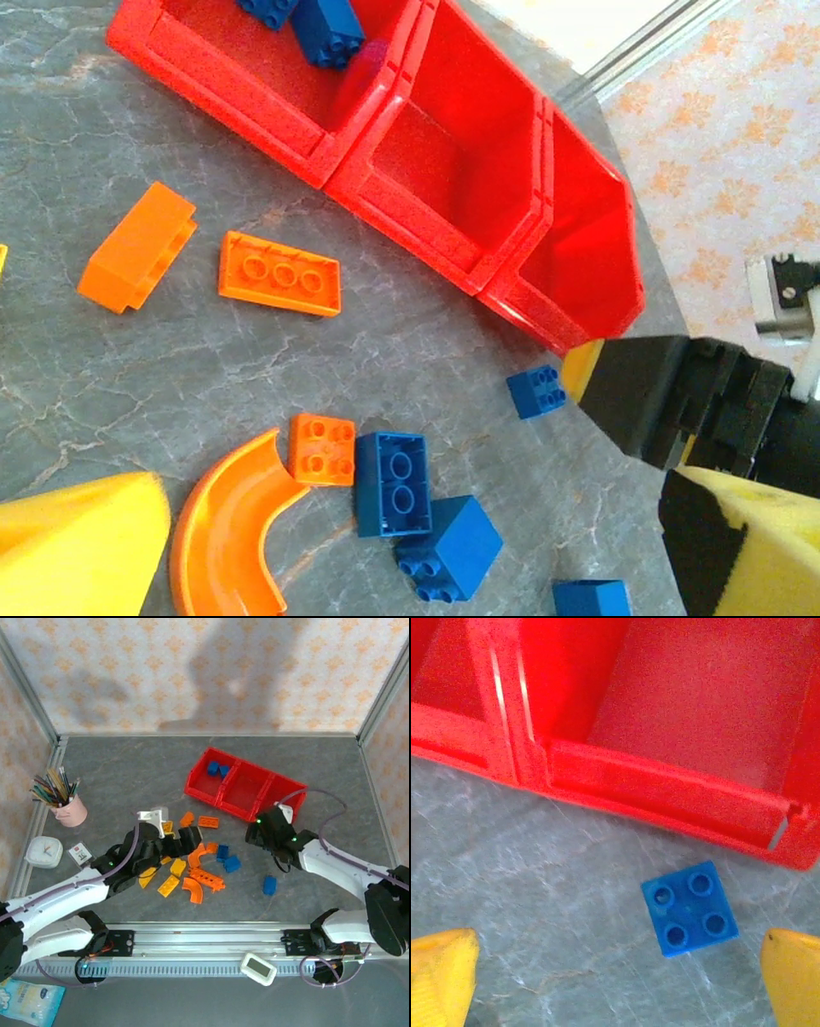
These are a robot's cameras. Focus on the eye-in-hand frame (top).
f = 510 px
Checking: how far is the orange arch at pixel (x=230, y=540) from my camera right now?
[A] 21.6 inches
[B] 10.9 inches
[C] 15.3 inches
[D] 7.7 inches
[D]
Roughly how far is the small blue brick at pixel (x=536, y=390) from the blue block at pixel (x=390, y=483) in the actual scene?
[A] 3.2 inches
[B] 1.8 inches
[C] 5.6 inches
[C]
Would you mind estimating how wide the small orange square at pixel (x=321, y=449) is?
[A] 1.3 inches
[B] 2.6 inches
[A]
Find the true width of the blue block at pixel (x=390, y=483).
[A] 1.5 inches
[B] 0.4 inches
[C] 0.2 inches
[D] 0.8 inches
[A]
